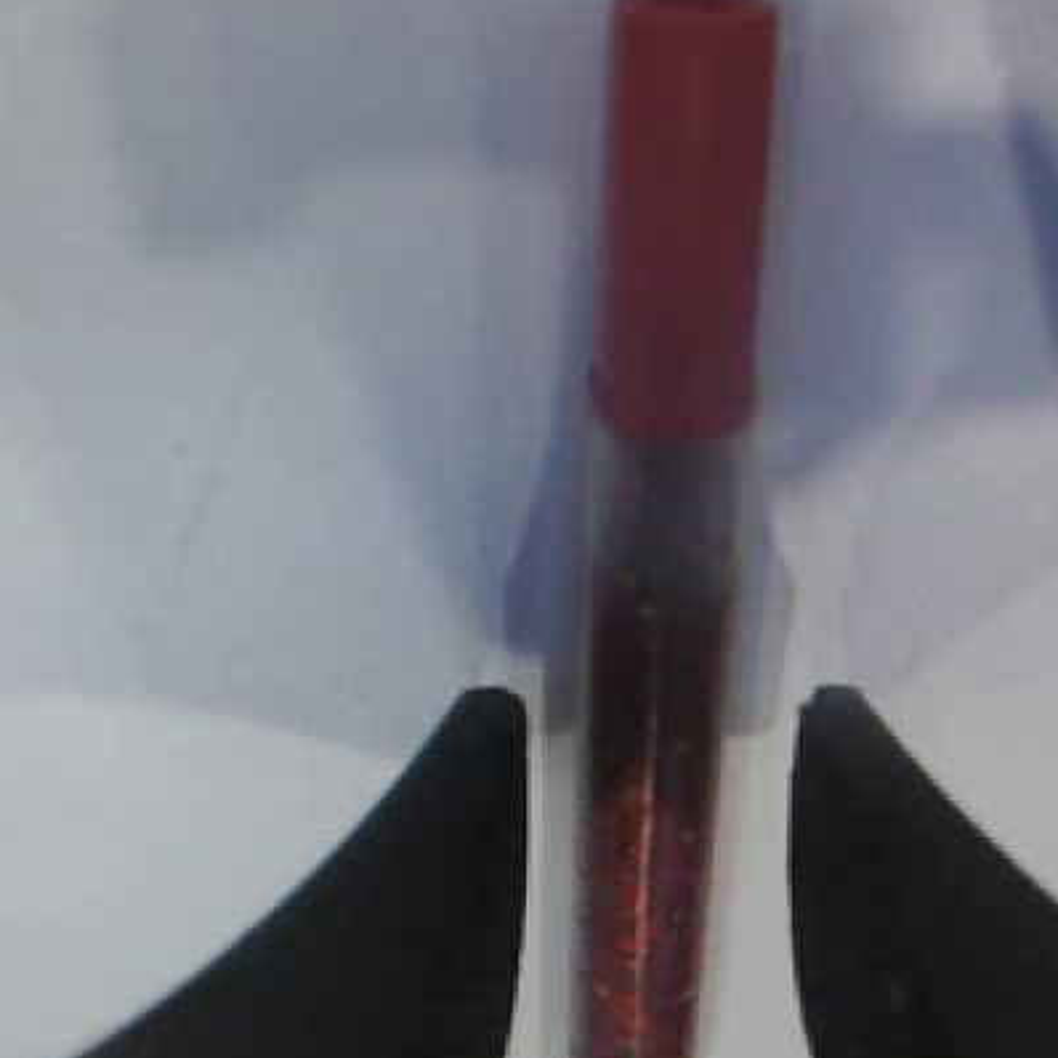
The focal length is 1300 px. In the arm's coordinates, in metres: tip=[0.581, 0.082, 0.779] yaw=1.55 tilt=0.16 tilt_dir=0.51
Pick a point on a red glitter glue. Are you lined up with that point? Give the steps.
Red glitter glue: pixel (660, 641)
Spot straight below the gripper: (660, 782)
Gap right in the image ~ 0.000 m
Gap up in the image ~ 0.016 m
Image right, in the arm's axes = (cos(yaw), sin(yaw)) = (cos(1.55), sin(1.55)) = (0.021, 1.000)
Image up, in the arm's axes = (-sin(yaw), cos(yaw)) = (-1.000, 0.021)
Move = gap right * image right + gap up * image up = 0.000 * (0.021, 1.000) + 0.016 * (-1.000, 0.021) = (-0.016, 0.000) m
New position = tip + move = (0.581, 0.082) + (-0.016, 0.000) = (0.565, 0.082) m
Distance to move = sqrt((-0.016)**2 + 0.000**2) = 0.016 m
Lined up (within 0.02 m)? 0.016 < 0.02, so yes
